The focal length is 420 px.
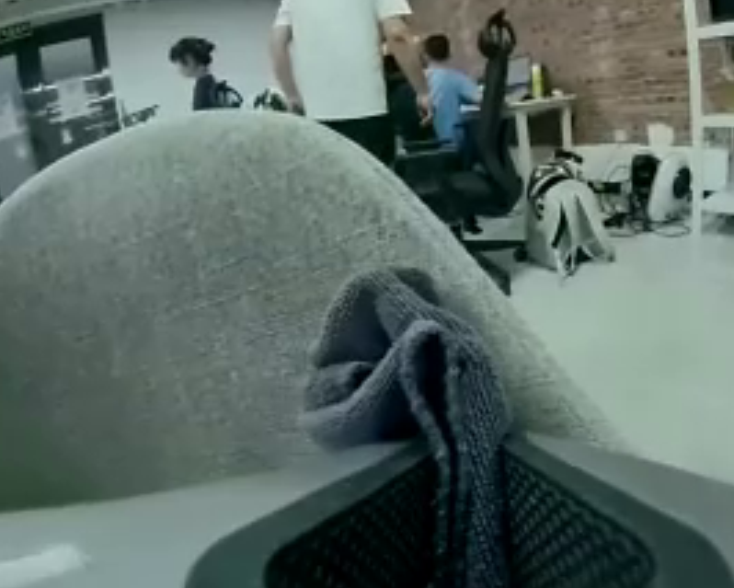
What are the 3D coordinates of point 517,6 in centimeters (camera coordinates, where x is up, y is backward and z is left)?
(227.5, -267.7, -109.7)

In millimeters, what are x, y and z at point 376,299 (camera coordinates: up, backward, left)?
(-2, -117, -3)

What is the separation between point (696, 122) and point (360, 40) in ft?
5.185

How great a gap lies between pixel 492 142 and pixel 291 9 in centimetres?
104.1

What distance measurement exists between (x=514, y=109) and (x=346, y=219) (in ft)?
8.801

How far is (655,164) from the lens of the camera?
1868 mm

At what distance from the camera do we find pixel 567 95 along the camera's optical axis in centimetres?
260.0

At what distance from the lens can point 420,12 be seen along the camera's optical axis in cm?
368.6

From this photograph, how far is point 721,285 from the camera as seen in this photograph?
1.214m

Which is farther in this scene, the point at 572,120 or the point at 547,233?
the point at 572,120

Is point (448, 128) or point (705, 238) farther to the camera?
point (448, 128)

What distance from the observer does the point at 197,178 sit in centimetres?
16.8

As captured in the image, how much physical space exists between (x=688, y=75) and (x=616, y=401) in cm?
216.7

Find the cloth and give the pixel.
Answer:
[473, 492]

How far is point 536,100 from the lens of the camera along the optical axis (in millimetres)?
2410

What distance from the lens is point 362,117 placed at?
1675mm

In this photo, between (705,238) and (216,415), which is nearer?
(216,415)

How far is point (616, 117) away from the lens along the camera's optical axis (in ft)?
7.682
